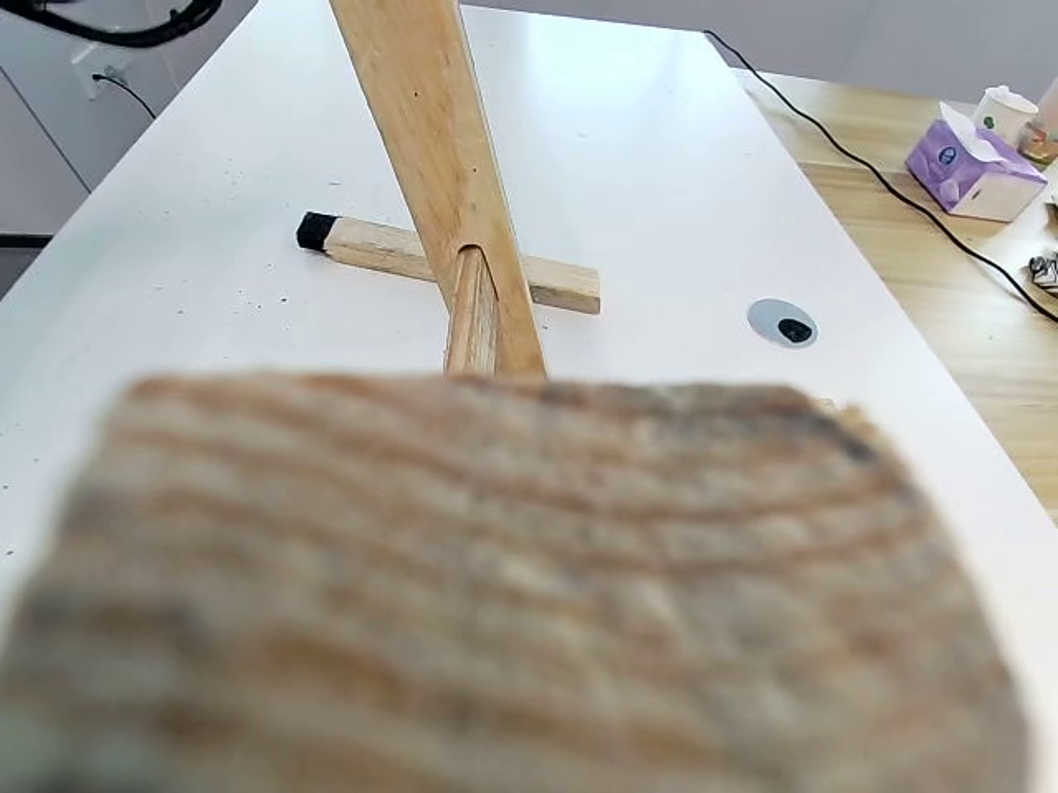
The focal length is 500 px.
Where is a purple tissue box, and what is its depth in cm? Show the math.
Position in the image: (986, 189)
Edges: (926, 133), (1017, 212)
Size in the image = √((1017 − 926)² + (212 − 133)²) = 121 px
True size ≈ 14.6 cm
Distance from the camera = focal length × true size / size in the image = 500 × 14.6 / 121 = 60.3 cm
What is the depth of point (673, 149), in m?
0.588
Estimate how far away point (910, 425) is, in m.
0.367
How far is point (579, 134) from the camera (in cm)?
58.3
